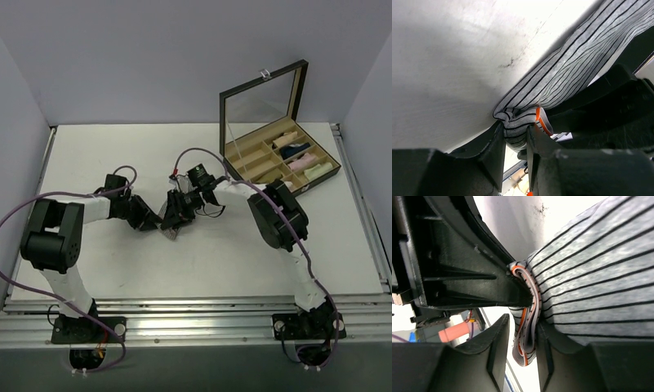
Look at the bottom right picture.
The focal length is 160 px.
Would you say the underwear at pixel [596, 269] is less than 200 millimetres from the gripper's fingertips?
Yep.
